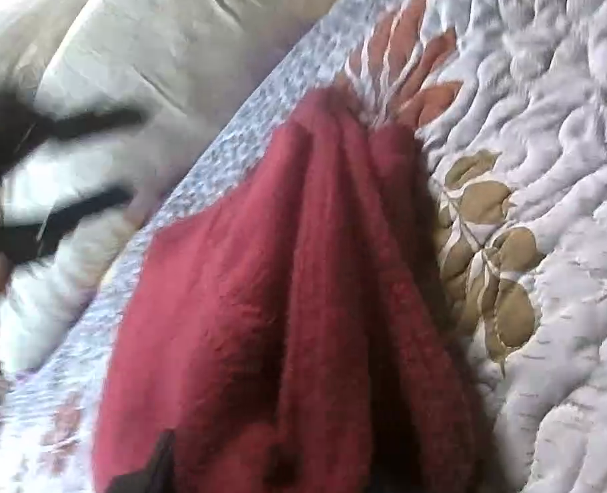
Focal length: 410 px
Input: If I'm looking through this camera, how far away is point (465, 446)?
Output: ~9.5 centimeters
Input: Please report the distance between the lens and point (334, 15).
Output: ~38.4 centimeters
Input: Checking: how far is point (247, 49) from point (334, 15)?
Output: ~12.1 centimeters
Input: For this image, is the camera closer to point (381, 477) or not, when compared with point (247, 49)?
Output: yes
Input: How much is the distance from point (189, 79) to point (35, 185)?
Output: ~31.8 centimeters
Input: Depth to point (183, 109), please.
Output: ~49.2 centimeters
